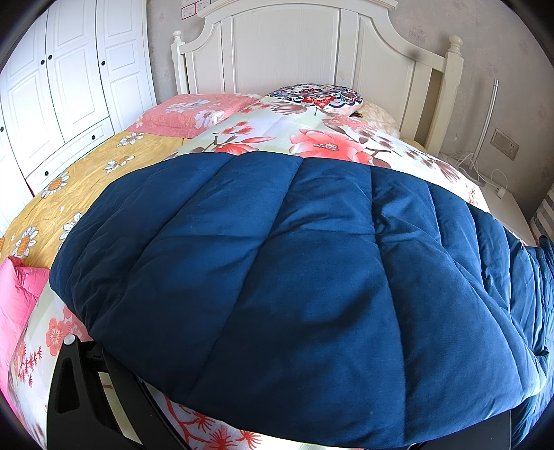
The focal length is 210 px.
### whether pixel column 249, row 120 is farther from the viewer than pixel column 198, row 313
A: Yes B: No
A

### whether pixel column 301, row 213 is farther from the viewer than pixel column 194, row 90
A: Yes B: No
B

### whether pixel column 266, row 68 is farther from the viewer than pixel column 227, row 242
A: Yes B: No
A

